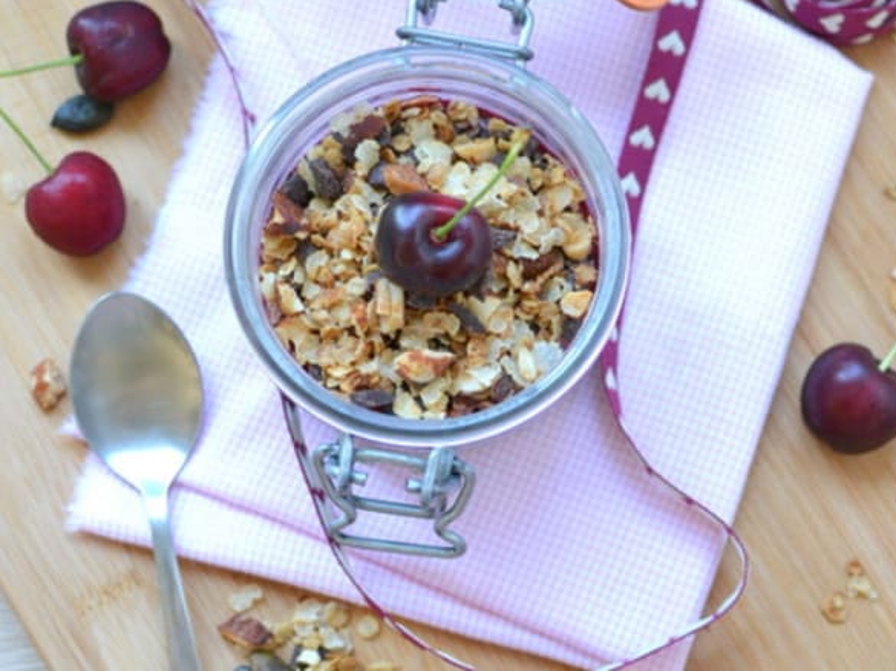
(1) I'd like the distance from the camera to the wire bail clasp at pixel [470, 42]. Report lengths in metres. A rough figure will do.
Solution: I'd say 0.43 m.
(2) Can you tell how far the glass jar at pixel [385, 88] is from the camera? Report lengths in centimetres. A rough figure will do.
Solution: Somewhere near 44 cm.
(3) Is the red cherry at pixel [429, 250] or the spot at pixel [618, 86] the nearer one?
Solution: That's the red cherry at pixel [429, 250].
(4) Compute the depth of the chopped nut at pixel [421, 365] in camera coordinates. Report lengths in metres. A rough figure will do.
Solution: Maybe 0.41 m.
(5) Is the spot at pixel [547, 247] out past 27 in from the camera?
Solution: no
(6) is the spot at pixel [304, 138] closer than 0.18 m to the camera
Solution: no
